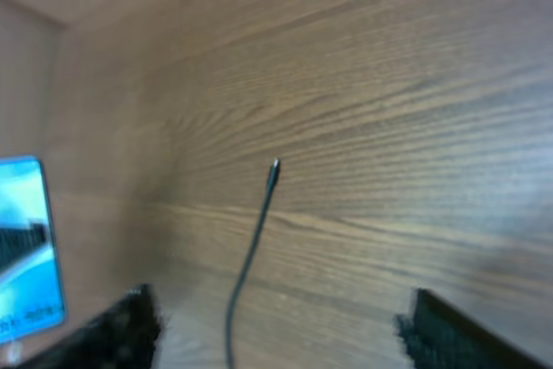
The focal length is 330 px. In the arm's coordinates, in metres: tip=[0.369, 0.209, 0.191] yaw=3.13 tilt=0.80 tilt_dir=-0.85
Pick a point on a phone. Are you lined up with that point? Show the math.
Phone: at (14, 301)
Spot straight below the gripper: (434, 256)
Offset right in the image ~ -0.289 m
Offset up in the image ~ -0.040 m
Image right, in the arm's axes = (cos(yaw), sin(yaw)) = (cos(3.13), sin(3.13)) = (-1.000, 0.012)
Image up, in the arm's axes = (-sin(yaw), cos(yaw)) = (-0.012, -1.000)
Move = offset right * image right + offset up * image up = -0.289 * (-1.000, 0.012) + (-0.040) * (-0.012, -1.000) = (0.289, 0.037) m
Target = tip + move = (0.369, 0.209) + (0.289, 0.037) = (0.658, 0.246) m
Length of the move = sqrt(0.289**2 + 0.037**2) = 0.291 m
Lined up (within 0.02 m)? 0.291 >= 0.02, so no
